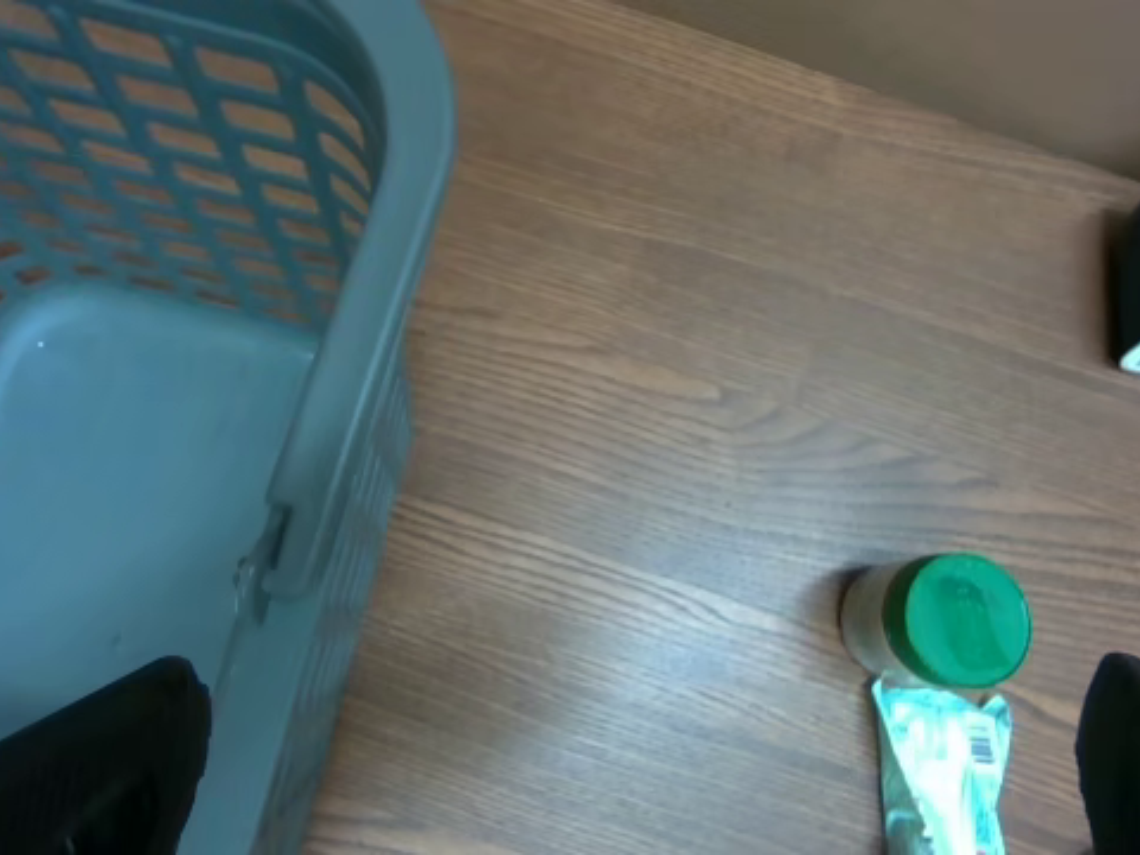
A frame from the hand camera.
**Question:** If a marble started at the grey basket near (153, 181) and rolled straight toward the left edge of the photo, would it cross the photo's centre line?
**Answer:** no

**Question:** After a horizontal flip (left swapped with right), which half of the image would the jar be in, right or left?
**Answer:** left

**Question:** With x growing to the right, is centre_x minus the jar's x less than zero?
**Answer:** yes

